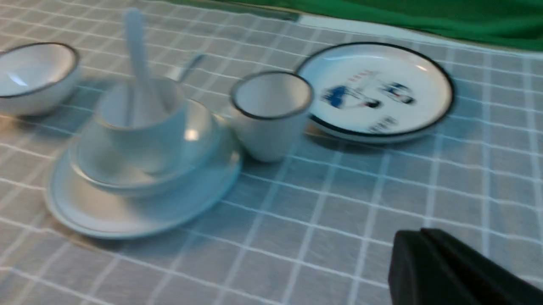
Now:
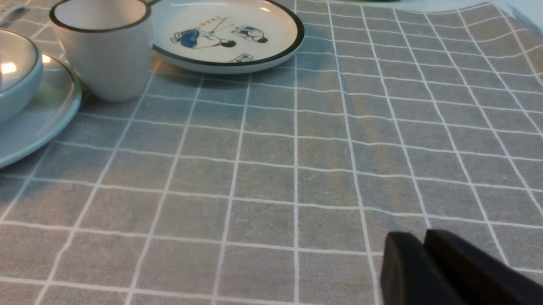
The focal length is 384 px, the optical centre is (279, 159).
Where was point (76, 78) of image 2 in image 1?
[237, 140]
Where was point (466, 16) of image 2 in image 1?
out of view
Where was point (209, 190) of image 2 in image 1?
[338, 268]
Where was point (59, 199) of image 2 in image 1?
[217, 254]
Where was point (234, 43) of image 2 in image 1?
[380, 103]
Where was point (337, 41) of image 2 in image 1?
[490, 104]
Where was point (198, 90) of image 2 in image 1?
[339, 154]
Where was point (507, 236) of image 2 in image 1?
out of view
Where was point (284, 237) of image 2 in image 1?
out of view
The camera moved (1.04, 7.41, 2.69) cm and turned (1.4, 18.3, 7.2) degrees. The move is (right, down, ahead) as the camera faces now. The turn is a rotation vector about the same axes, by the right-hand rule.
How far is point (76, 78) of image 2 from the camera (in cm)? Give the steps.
Same point in image 1: (237, 140)
Lens distortion: small
Corrected for the turn = (237, 140) rotated by (-1.4, -18.3, -7.2) degrees = (102, 162)
Parallax in y = 162 - 78 = 84 px
Pixels from centre = 162 - 159 = 3 px
Depth = (focal length * move down - pixels from centre * move ahead) / parallax = (384 * 7.41 - 3 * 2.69) / 84 = (2845.44 - 8.07) / 84 = 2837.37 / 84 = 33.8 cm
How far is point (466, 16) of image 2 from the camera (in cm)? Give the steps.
Same point in image 1: out of view, so can't triangulate
Depth: about 56.9 cm
